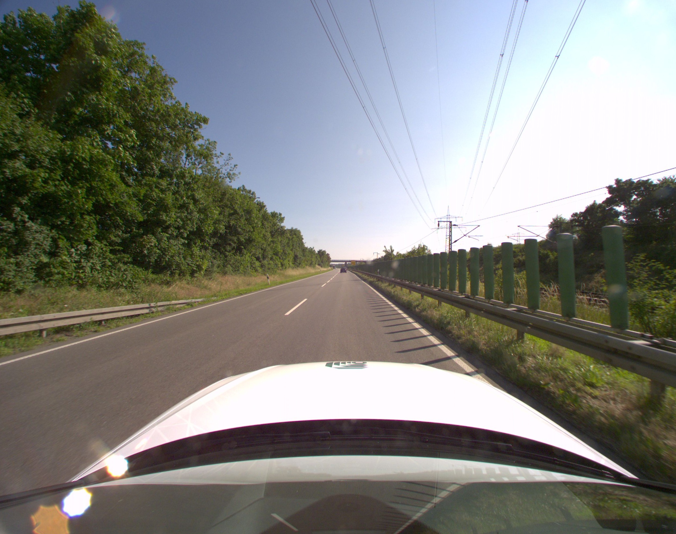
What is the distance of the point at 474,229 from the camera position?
29797 millimetres

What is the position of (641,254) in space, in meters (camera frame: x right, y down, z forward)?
(34.53, -1.27, 29.19)

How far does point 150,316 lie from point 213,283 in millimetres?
10298

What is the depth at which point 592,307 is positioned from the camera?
21.7 feet

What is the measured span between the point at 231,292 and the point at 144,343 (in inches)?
400

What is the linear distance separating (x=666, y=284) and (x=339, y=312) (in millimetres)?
33792

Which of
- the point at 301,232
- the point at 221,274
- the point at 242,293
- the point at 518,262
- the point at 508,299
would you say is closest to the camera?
the point at 508,299

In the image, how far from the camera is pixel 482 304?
20.5 feet

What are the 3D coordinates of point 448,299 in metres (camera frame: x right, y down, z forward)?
(2.92, 0.94, 7.00)

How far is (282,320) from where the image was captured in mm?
7381

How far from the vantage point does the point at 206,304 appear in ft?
35.5

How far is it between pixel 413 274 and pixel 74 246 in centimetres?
1375

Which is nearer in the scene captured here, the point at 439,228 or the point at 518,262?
the point at 439,228

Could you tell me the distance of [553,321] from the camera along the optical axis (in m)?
3.41

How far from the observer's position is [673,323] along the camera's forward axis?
4.48 meters

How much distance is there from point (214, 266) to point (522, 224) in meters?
32.7

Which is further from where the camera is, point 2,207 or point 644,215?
point 644,215

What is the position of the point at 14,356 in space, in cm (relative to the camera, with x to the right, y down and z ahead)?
(-593, 162, 457)

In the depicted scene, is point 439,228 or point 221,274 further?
point 439,228

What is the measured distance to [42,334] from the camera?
5.68m

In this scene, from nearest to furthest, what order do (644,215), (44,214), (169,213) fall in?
(44,214) → (169,213) → (644,215)

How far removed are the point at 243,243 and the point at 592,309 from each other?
24.6 meters

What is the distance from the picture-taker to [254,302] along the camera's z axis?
11.4m
